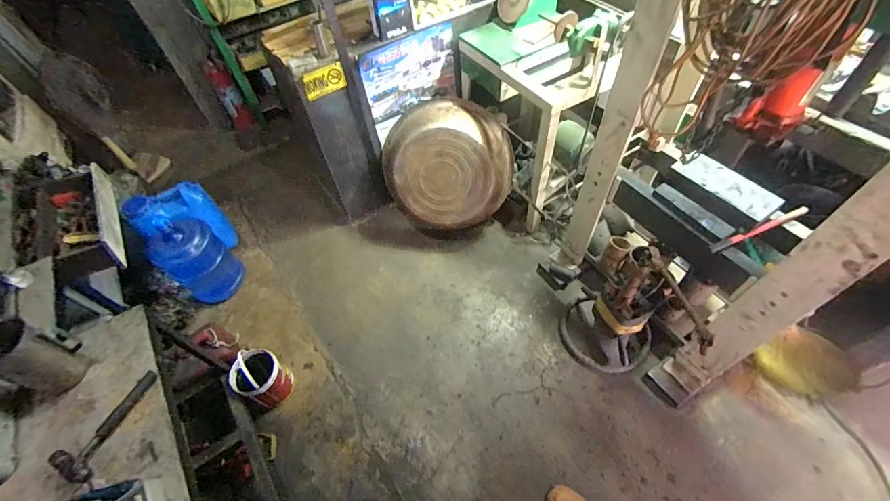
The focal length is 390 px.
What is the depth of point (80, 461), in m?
0.906
